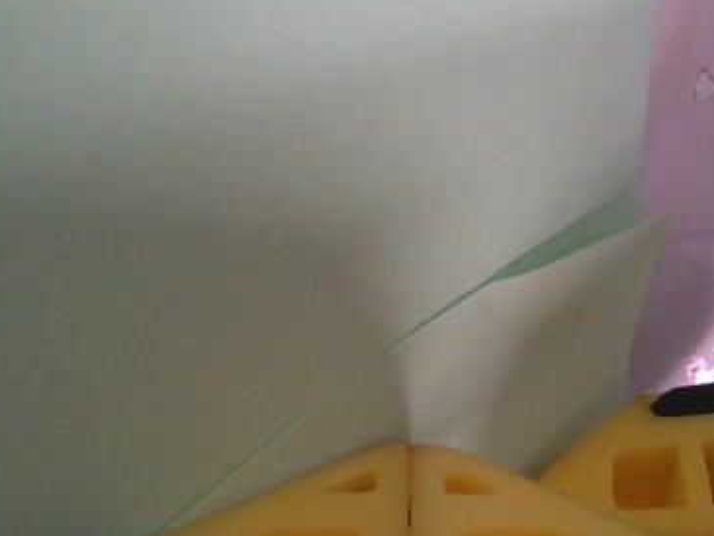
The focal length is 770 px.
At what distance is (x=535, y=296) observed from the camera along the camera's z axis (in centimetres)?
10.3

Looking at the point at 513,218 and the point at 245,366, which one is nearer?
the point at 245,366

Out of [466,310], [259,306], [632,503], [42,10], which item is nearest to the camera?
[42,10]

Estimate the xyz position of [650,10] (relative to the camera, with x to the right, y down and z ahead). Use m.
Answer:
(0.041, -0.036, 0.102)

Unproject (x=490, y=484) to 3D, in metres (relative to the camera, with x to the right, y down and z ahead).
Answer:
(0.014, 0.022, 0.082)

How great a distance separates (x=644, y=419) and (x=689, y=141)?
0.047 meters

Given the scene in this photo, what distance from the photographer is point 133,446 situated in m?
0.067

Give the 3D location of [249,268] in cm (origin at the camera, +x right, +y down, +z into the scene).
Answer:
(-0.9, 0.0, 6.9)

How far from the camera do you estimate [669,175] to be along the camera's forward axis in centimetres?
12.6

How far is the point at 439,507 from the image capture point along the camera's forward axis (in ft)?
0.252

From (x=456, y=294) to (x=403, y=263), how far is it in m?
0.011

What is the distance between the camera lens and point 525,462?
118 millimetres

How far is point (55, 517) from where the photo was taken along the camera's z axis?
6.5 cm

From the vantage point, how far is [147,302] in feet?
0.207

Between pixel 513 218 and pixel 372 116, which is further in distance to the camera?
pixel 513 218

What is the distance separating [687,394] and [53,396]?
0.310 feet

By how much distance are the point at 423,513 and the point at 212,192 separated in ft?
0.121

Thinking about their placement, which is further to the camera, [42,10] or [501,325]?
[501,325]

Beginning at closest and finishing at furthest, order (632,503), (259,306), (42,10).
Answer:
(42,10) → (259,306) → (632,503)

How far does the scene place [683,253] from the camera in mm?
141

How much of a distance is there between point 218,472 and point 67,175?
0.111ft

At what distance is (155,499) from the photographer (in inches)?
2.80
